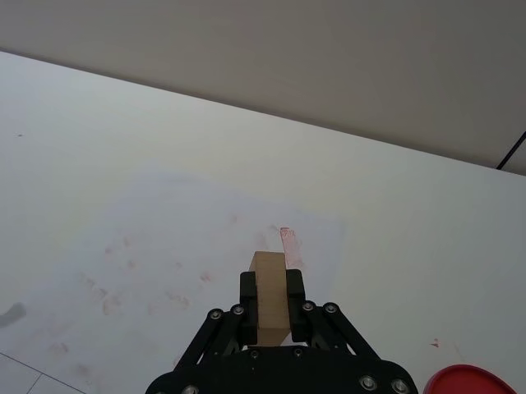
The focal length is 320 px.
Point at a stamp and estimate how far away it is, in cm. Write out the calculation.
Position in the image: (269, 295)
Endpoints: (257, 299), (287, 296)
Size in the image = √((287 - 257)² + (299 - 296)²) = 30 px
True size ≈ 1.7 cm
Distance from the camera = focal length × true size / size in the image = 320 × 1.7 / 30 = 18.1 cm
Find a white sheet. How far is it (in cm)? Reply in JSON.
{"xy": [188, 239], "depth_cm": 30.6}
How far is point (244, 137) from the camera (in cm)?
39.7
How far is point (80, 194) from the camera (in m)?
0.333
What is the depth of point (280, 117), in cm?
42.7
